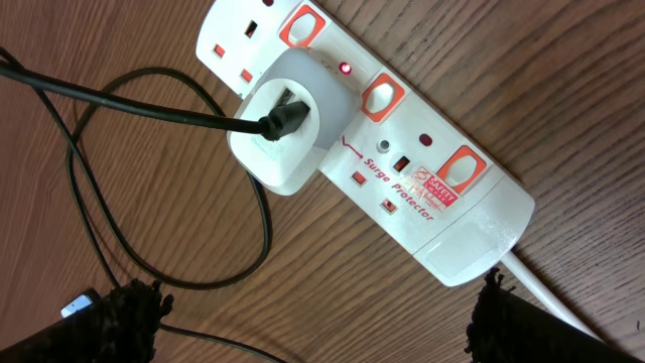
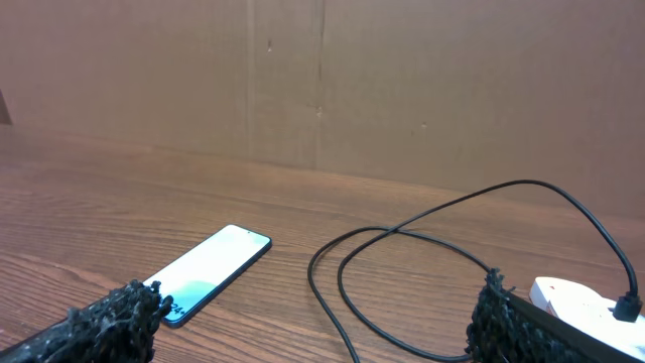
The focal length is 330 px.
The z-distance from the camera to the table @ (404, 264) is 15.9 inches.
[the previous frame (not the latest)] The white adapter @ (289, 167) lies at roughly 6.1 inches from the camera.
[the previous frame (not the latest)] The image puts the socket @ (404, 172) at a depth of 6.7 inches.
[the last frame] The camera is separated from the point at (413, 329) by 12.4 inches.
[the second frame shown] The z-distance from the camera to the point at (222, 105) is 26.3 inches.
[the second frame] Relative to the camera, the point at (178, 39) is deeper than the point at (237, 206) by 4.7 inches.
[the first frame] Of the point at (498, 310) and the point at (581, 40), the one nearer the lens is the point at (498, 310).
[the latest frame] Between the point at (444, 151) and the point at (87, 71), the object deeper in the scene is the point at (87, 71).
